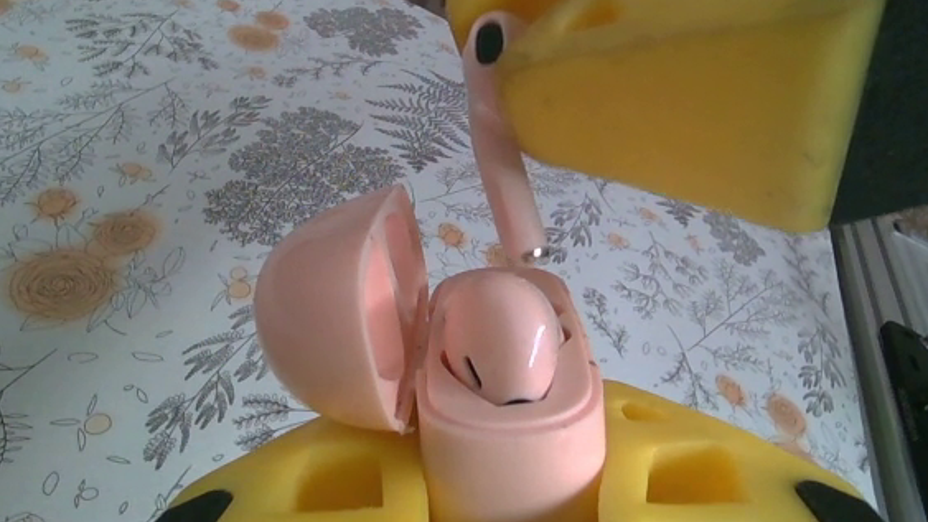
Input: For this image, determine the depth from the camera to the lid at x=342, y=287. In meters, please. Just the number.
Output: 0.063
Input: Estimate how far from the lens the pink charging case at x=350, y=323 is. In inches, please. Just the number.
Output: 2.4
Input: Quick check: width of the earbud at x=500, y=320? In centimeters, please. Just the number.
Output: 1.2
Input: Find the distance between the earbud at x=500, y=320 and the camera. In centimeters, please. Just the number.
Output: 6.6
